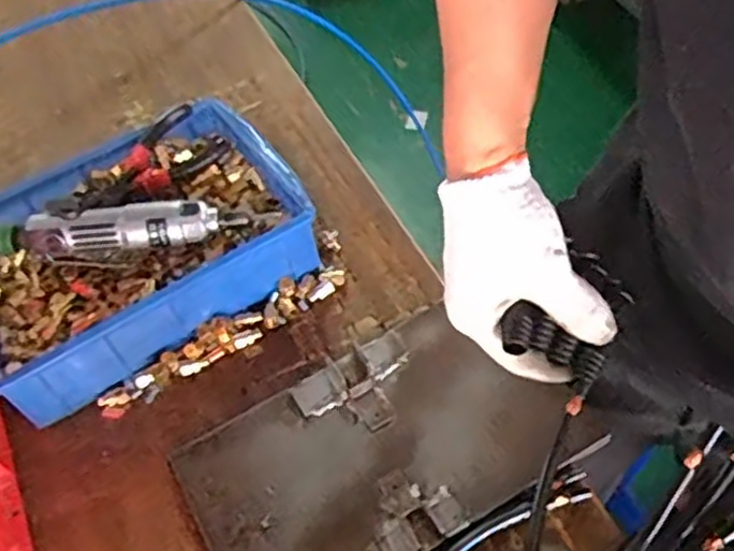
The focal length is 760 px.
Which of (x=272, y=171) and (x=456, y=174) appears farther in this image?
(x=272, y=171)

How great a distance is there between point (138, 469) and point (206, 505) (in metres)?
0.07

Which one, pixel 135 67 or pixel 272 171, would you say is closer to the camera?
pixel 272 171

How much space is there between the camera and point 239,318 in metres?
0.69

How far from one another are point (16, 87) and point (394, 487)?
0.69 meters

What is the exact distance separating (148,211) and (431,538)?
35.2cm

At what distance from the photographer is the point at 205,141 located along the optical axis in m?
0.76

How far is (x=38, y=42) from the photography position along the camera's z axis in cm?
95.6

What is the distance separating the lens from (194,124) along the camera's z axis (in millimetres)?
763

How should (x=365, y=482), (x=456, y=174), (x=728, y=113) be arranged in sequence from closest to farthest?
1. (x=728, y=113)
2. (x=456, y=174)
3. (x=365, y=482)

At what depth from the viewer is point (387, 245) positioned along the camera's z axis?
0.76 meters

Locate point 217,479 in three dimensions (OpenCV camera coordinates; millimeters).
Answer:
(-112, 155, 599)

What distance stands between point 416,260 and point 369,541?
278mm

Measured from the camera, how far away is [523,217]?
1.440 feet

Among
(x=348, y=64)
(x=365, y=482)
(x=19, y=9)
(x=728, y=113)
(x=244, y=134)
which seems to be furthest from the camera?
(x=348, y=64)

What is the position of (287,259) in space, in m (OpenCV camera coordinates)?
(-0.069, -0.015, 0.689)

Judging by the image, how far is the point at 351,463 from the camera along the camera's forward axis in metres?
0.60

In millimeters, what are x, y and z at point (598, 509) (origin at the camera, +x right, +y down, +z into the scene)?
(176, 177, 568)

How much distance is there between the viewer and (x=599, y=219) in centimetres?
55.6

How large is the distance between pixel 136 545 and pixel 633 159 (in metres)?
0.47

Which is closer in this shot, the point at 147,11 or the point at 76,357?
the point at 76,357

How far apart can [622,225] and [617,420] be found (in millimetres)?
198

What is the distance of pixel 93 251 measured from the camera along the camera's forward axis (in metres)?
0.67
